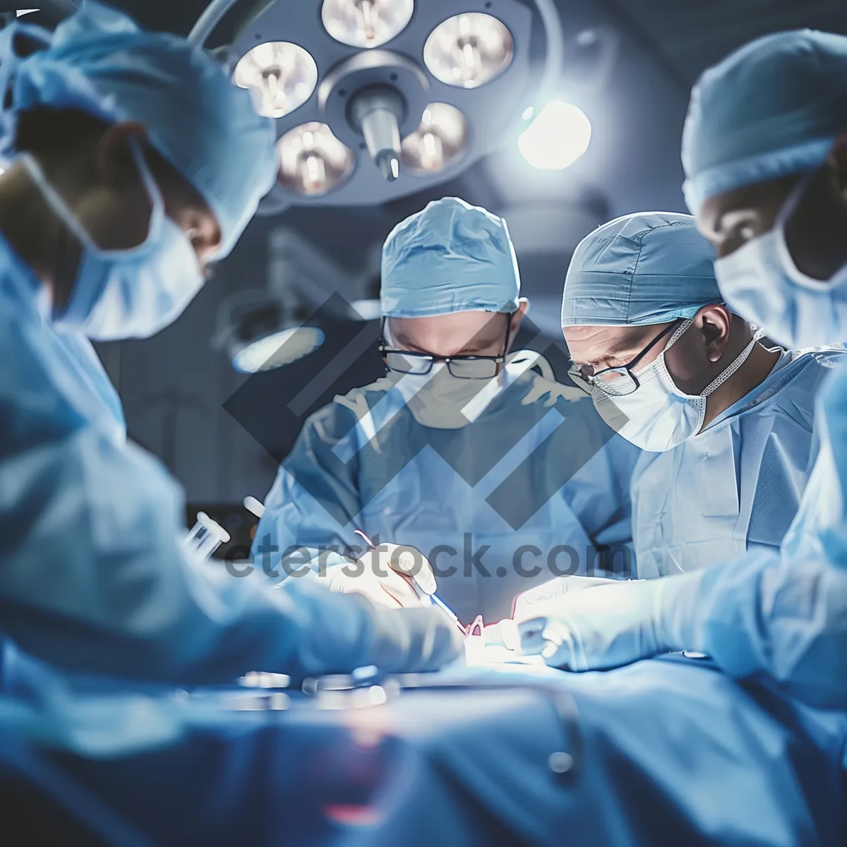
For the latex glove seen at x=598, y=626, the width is 8.1 cm.
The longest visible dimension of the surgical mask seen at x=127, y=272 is 19.5 cm.
